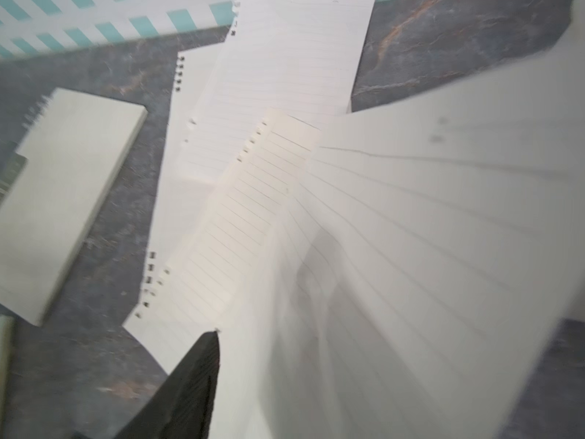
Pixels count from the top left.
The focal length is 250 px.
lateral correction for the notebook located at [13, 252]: left
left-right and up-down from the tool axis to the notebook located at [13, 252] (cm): left 27.8 / down 5.8
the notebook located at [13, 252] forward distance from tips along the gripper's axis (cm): 14.4
